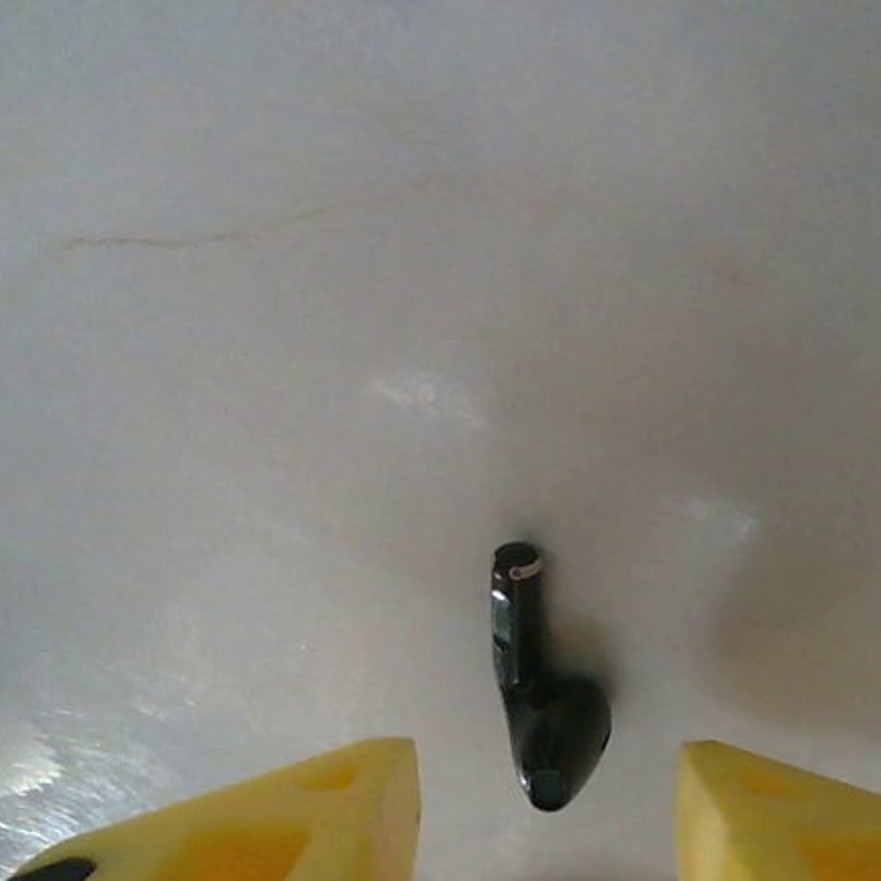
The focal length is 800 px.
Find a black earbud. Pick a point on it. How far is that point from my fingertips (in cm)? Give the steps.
Where the fingertips would meet: pixel (547, 776), depth ≈ 9.4 cm
Black earbud: pixel (561, 718), depth ≈ 9.8 cm
Forward = object depth - fingertip depth = 9.8 - 9.4 = 0.4 cm
Right of the fingertips ≈ 0.2 cm
Down from the fingertips ≈ -0.6 cm
Distance = √(forward² + right² + down²) = √(0.4² + 0.2² + (-0.6)²) = 0.7 cm
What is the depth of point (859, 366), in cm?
7.4
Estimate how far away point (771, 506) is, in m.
0.084
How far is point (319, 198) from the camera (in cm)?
8.2
